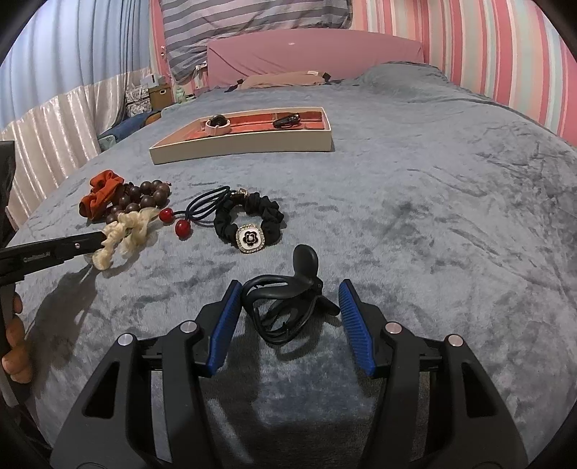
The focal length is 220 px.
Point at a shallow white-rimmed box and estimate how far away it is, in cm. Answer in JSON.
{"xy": [173, 147], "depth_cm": 34.0}
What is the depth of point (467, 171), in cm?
26.4
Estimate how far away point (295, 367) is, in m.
0.109
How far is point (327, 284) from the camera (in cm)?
15.3
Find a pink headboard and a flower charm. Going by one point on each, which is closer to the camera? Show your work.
Pink headboard: pixel (339, 52), depth ≈ 143.2 cm
Flower charm: pixel (249, 235), depth ≈ 18.1 cm
Compare the depths: 18.1 < 143.2
Answer: flower charm
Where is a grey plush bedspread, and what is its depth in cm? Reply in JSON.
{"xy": [441, 201], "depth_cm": 21.7}
